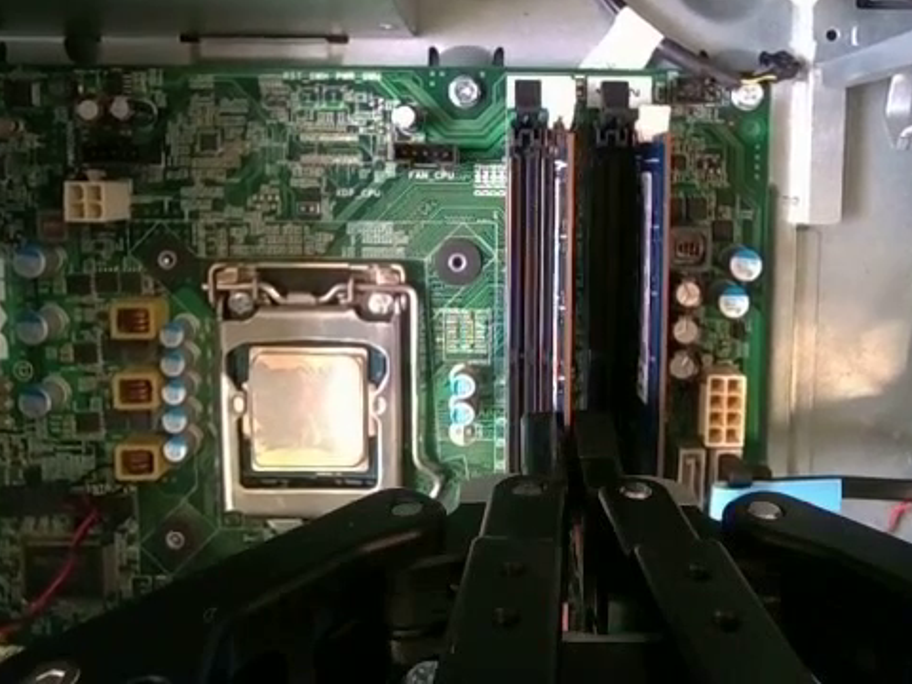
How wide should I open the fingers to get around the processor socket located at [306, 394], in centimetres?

That'd be about 3.0 cm.

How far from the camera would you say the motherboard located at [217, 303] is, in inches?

Depth: 7.5 in.

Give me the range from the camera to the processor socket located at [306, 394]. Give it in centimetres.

It's about 19.1 cm away.

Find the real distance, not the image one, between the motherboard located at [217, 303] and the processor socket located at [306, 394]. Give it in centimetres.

Best guess: 3.2 cm.

